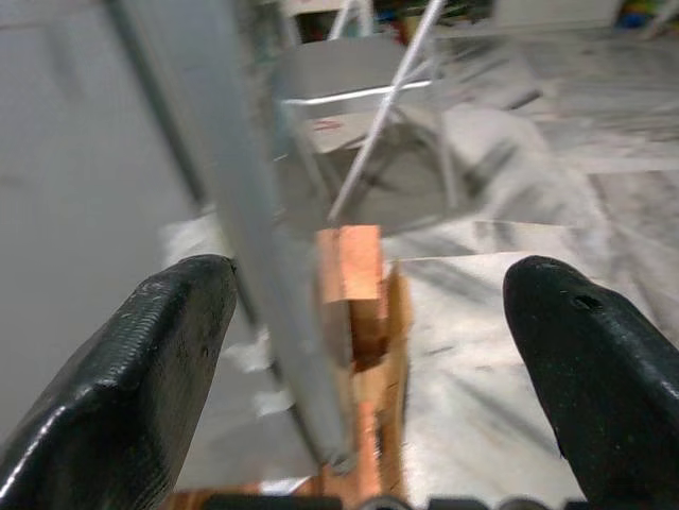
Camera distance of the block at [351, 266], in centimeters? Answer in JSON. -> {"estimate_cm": 83.0}
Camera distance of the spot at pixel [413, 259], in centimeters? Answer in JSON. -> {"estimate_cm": 108.0}
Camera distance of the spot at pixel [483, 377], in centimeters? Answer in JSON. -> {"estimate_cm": 85.7}
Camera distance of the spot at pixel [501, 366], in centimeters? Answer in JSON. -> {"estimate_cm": 86.9}
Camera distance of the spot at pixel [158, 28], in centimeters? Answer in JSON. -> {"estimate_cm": 17.2}
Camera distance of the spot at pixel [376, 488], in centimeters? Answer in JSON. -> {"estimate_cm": 66.7}
